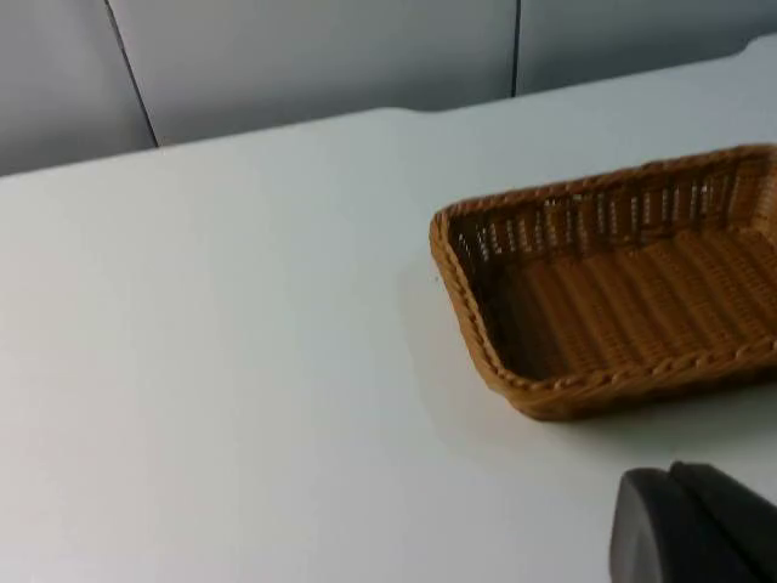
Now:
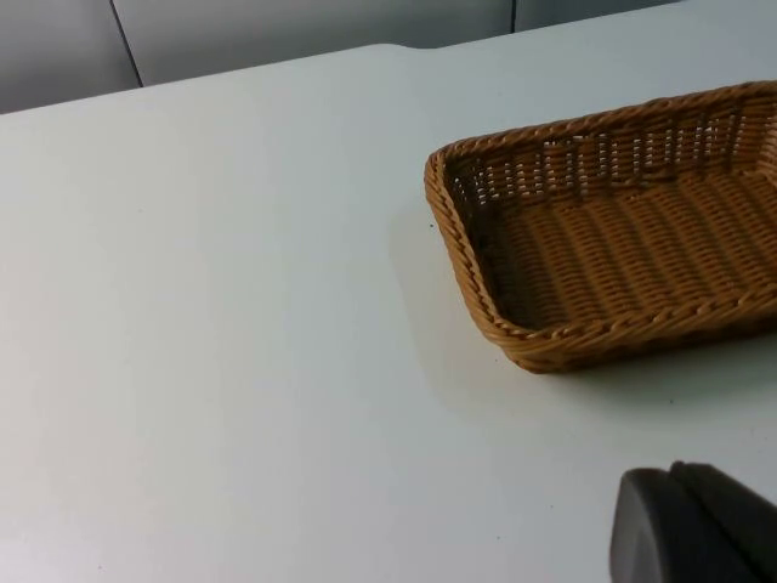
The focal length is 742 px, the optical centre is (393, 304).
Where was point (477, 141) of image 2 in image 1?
[480, 201]
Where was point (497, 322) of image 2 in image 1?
[500, 373]
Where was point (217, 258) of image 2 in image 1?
[229, 311]
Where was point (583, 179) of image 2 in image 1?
[583, 236]
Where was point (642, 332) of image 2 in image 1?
[643, 382]
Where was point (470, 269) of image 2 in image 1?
[474, 321]
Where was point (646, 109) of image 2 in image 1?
[642, 171]
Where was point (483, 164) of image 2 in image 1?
[486, 222]
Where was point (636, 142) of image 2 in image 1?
[634, 201]
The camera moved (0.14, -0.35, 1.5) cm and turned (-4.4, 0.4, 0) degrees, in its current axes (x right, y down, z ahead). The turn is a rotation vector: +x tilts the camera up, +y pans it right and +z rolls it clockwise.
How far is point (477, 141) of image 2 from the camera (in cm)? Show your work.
In image 1: (480, 201)
Lens distortion: small
Without the rotation = (480, 201) rotated by (4.4, -0.4, 0) degrees = (476, 142)
Parallax in x = 476 − 477 = -1 px, too small to triangulate
Estimated depth ≈ 54.6 cm
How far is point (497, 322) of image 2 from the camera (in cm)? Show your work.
In image 1: (500, 373)
Lens distortion: small
Without the rotation = (500, 373) rotated by (4.4, -0.4, 0) degrees = (494, 316)
Parallax in y = 316 − 322 = -6 px, too small to triangulate
Estimated depth ≈ 43.4 cm
